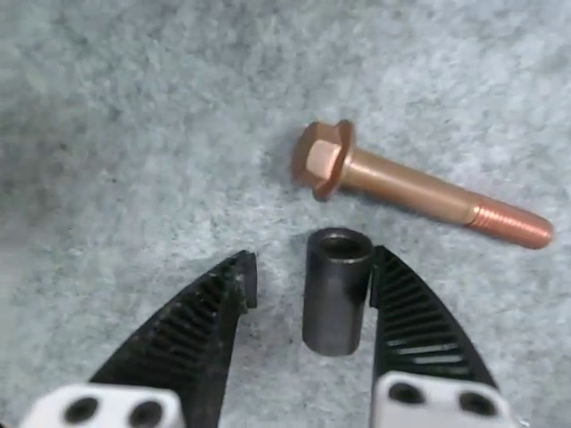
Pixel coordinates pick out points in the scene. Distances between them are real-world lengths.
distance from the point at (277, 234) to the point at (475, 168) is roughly 5.8 cm
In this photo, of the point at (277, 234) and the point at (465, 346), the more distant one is the point at (277, 234).
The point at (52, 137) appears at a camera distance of 10.6 cm.
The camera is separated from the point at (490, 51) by 10.0 cm.
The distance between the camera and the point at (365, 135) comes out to 10.8 cm.
